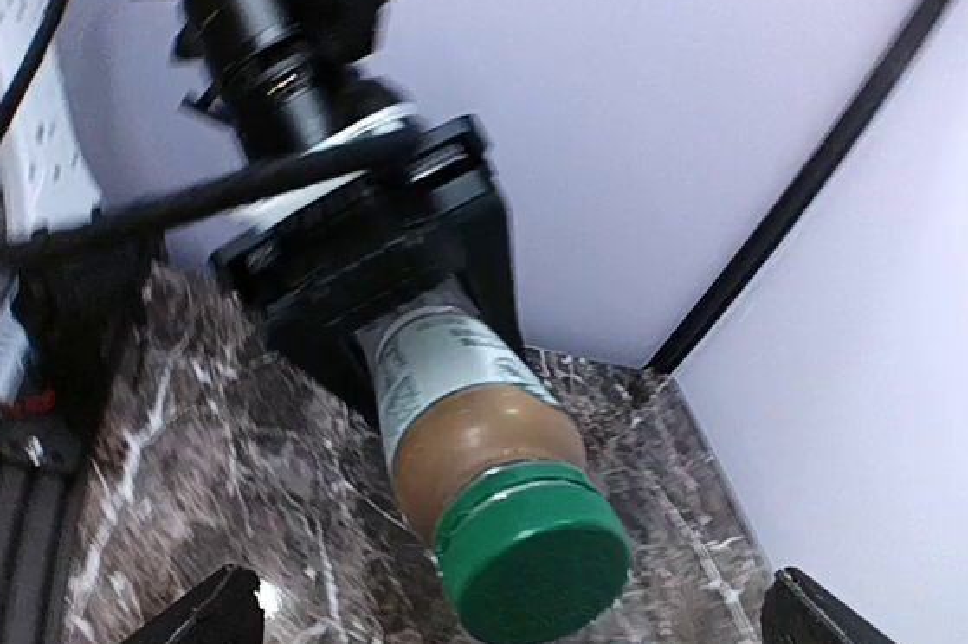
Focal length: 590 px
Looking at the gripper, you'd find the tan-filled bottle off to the left in this shot.
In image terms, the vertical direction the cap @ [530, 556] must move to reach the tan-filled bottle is up.
